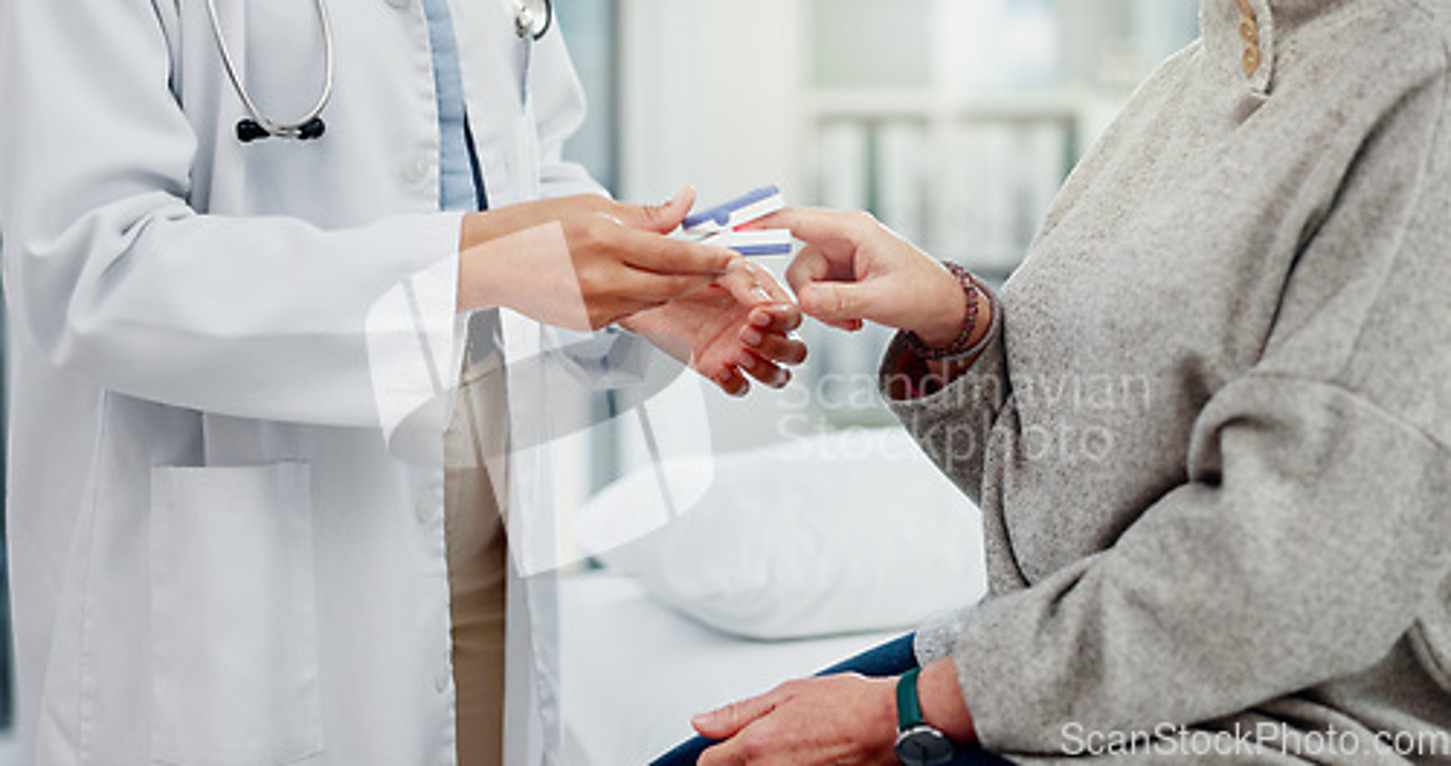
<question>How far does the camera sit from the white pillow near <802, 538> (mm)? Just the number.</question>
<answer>1851</answer>
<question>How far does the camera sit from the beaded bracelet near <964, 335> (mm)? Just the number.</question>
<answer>1338</answer>
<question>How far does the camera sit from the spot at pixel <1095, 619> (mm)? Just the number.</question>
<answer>1168</answer>
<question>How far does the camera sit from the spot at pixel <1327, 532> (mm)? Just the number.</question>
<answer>1117</answer>
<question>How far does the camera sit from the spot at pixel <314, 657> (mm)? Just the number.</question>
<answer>1343</answer>
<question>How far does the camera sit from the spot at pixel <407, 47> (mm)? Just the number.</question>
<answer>1380</answer>
